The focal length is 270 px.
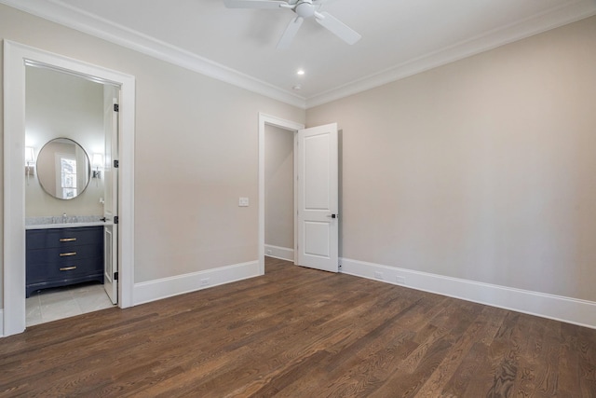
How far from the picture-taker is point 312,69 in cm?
389

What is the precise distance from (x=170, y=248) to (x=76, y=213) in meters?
2.16

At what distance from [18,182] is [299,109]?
3969 millimetres

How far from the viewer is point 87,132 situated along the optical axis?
4.41 metres

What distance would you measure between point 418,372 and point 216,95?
12.7 ft

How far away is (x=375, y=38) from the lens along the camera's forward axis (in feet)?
10.3

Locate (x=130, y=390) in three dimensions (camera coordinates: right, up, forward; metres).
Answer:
(-1.05, -1.20, 1.71)

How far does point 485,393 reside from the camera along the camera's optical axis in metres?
1.69

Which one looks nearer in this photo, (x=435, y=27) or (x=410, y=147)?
(x=435, y=27)

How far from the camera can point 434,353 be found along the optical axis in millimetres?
2131

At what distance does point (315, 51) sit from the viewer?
341 cm

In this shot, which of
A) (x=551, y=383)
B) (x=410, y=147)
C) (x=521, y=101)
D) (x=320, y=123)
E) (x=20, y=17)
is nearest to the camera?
(x=551, y=383)

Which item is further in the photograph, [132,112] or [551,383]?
[132,112]

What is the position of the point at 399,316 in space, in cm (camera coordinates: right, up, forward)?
(106, -122, 281)

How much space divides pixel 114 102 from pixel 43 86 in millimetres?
1973

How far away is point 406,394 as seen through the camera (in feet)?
5.51

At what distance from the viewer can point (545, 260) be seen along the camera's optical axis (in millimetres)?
2799

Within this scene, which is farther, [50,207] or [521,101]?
[50,207]

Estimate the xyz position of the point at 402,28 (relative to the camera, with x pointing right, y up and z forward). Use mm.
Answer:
(1141, 1855, 2947)

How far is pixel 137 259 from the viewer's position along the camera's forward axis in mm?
3125

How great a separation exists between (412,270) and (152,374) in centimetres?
320

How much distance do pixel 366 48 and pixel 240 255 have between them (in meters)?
3.30

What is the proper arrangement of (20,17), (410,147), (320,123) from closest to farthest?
(20,17) < (410,147) < (320,123)
